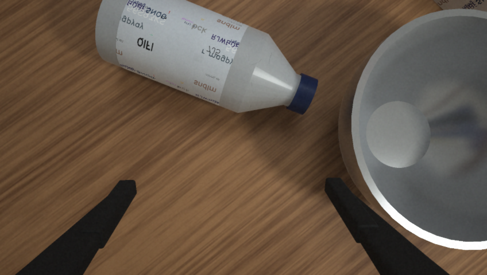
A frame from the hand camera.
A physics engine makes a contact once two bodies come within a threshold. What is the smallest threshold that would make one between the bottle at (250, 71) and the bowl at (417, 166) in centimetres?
about 2.0 centimetres
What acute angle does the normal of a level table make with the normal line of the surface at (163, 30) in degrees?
about 7°
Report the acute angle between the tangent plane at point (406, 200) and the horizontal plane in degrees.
about 53°
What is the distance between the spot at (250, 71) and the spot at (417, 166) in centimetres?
about 18.0 centimetres
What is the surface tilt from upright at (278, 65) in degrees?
about 54°
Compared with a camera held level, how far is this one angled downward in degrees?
about 85°
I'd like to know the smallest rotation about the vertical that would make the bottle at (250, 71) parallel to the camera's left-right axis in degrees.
about 21°
